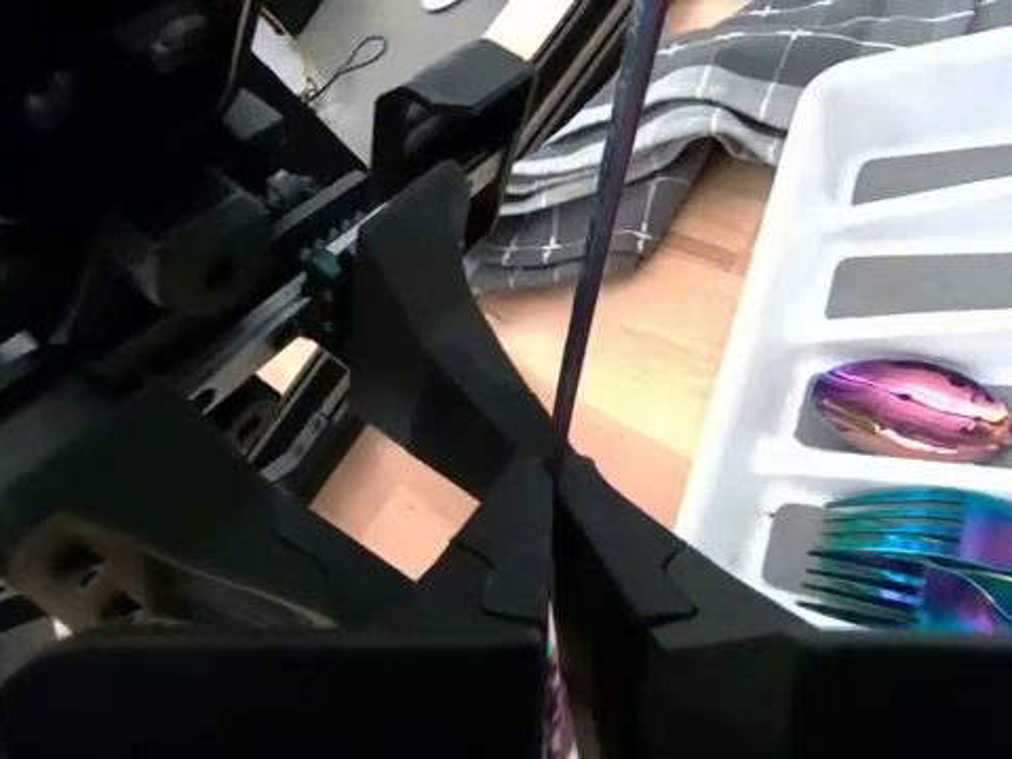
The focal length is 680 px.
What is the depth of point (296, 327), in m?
0.130
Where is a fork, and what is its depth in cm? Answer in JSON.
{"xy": [964, 528], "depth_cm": 21.7}
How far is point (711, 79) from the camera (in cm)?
35.0
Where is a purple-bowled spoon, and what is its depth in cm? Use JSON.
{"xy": [909, 410], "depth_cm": 24.4}
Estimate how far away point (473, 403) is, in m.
0.110
